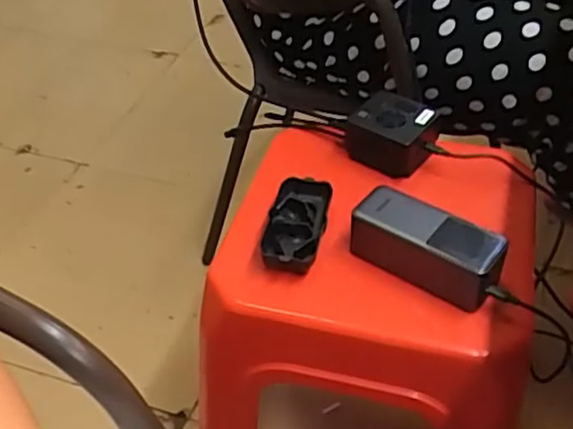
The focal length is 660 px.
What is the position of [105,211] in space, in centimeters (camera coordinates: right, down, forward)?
(-41.2, -0.6, 151.0)

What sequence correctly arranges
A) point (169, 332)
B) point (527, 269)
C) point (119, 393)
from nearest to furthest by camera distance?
point (119, 393) → point (527, 269) → point (169, 332)

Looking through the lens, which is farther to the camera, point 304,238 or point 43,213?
point 43,213

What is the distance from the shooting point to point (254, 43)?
1090 mm

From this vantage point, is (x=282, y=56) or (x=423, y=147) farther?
(x=282, y=56)

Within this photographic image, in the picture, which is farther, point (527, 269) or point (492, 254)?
point (527, 269)

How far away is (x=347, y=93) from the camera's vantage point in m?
1.016

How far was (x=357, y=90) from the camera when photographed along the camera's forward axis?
3.251 ft

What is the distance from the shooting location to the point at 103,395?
42.1cm

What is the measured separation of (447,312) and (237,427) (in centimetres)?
27.0

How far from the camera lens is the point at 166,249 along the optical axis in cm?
143.9

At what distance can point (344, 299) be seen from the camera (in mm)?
596

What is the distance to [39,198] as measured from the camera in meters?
1.528

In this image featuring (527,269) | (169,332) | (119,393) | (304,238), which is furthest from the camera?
(169,332)

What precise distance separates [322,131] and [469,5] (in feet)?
0.860

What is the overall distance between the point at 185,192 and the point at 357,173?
909mm

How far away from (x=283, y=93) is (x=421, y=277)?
24.37 inches

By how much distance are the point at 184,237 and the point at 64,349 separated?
3.388 ft

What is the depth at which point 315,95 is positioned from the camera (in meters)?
1.077

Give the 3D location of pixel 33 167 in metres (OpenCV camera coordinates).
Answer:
(-0.597, -0.110, 1.576)

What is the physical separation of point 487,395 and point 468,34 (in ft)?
1.565

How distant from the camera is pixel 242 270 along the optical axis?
0.619m

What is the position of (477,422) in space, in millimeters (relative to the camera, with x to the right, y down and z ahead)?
(178, 193, 605)
